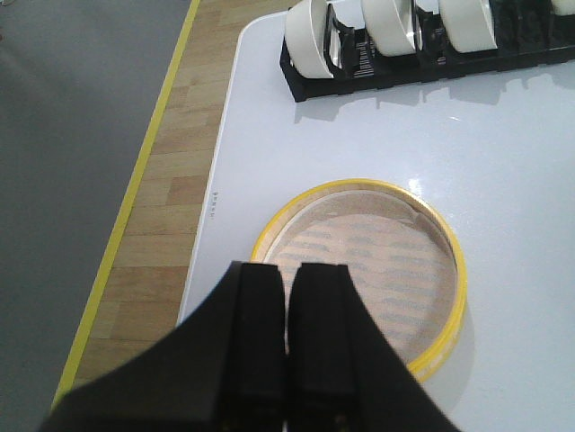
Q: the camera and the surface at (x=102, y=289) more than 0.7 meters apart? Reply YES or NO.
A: YES
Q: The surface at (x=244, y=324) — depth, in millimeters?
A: 88 millimeters
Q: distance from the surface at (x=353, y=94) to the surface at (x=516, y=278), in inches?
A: 13.3 inches
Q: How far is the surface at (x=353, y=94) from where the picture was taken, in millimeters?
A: 653 millimeters
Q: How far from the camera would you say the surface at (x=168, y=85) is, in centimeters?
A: 215.9 centimeters
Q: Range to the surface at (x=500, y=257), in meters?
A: 0.466 meters
